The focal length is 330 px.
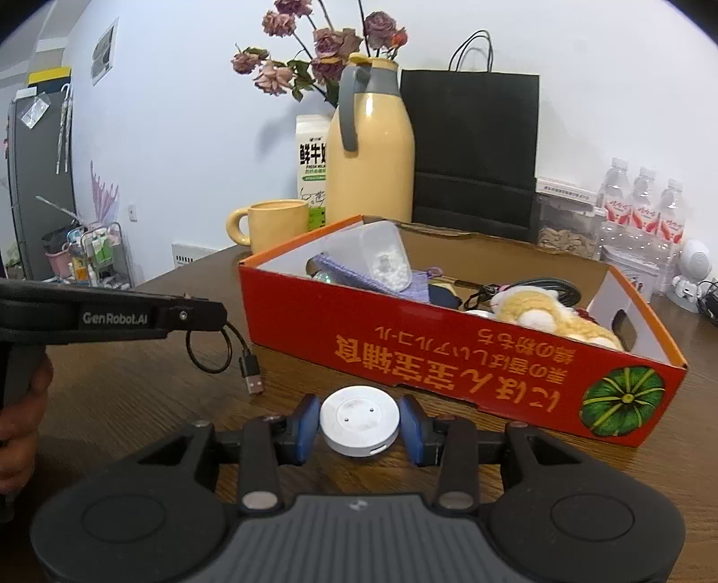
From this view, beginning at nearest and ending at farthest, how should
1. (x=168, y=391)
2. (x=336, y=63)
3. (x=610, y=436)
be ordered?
(x=610, y=436), (x=168, y=391), (x=336, y=63)

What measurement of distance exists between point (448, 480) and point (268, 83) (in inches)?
24.87

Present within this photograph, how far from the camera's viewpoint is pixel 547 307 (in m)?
0.190

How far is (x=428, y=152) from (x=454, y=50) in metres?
0.261

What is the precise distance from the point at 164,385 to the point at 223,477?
0.351 ft

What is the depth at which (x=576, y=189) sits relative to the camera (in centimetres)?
38.3

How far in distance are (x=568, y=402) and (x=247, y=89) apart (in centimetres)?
101.3

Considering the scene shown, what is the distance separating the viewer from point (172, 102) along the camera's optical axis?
0.880 meters

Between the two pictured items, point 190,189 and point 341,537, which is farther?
point 190,189

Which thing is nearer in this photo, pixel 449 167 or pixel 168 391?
pixel 168 391

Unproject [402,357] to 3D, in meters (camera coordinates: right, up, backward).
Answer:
(0.027, -0.021, -0.211)

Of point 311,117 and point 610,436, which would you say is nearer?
point 610,436

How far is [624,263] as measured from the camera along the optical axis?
39.8 cm

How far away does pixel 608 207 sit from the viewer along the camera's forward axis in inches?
17.24

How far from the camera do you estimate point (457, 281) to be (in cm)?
40.4

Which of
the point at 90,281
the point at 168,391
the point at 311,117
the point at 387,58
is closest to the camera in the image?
the point at 168,391

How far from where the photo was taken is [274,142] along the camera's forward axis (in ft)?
2.536

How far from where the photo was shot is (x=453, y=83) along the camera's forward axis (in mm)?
440

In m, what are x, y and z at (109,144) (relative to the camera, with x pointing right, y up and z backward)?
(-1.321, 0.949, -1.190)

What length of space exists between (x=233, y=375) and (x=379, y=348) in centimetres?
11.3

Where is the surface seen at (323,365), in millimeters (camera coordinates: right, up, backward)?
(-27, -31, -248)

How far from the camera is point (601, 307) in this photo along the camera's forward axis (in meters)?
0.297

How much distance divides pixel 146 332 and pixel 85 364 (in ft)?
0.684
